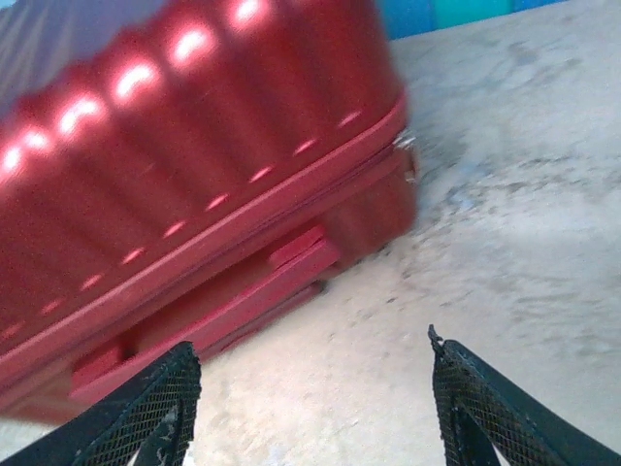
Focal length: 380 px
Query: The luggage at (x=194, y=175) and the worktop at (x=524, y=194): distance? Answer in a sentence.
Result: The actual distance between the luggage at (x=194, y=175) and the worktop at (x=524, y=194) is close to 28.0 centimeters.
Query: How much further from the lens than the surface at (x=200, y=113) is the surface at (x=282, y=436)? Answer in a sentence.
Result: With the surface at (x=200, y=113) set to zero depth, the surface at (x=282, y=436) sits at 10.3 centimeters.
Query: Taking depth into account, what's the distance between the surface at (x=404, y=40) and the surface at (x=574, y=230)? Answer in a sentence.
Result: The Euclidean distance from the surface at (x=404, y=40) to the surface at (x=574, y=230) measures 36.0 centimeters.
